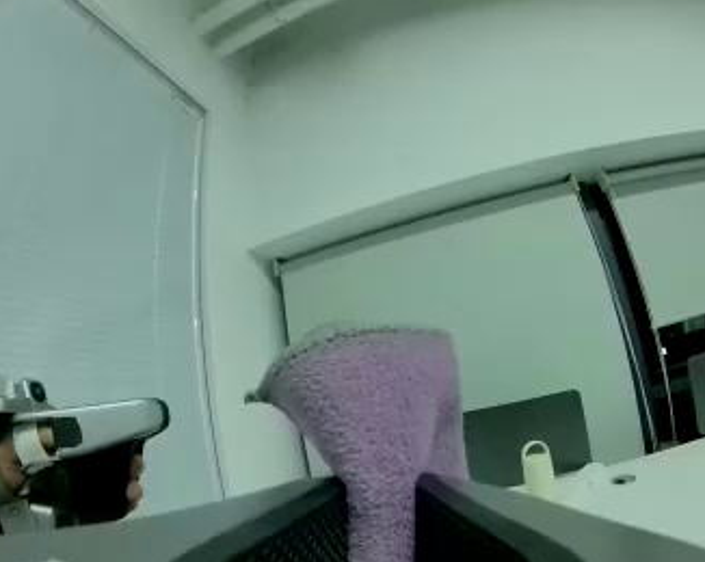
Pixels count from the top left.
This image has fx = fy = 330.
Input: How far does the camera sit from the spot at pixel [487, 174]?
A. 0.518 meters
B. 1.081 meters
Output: B. 1.081 meters
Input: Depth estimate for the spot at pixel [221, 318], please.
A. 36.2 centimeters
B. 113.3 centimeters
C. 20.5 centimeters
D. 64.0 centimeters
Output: B. 113.3 centimeters
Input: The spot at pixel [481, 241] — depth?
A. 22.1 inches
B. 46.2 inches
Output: B. 46.2 inches
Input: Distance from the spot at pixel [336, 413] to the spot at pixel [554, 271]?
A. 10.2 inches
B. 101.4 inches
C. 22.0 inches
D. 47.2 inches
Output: D. 47.2 inches
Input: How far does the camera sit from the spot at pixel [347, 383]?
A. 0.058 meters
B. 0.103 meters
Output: B. 0.103 meters
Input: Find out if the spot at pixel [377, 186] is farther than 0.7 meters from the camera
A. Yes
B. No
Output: A. Yes
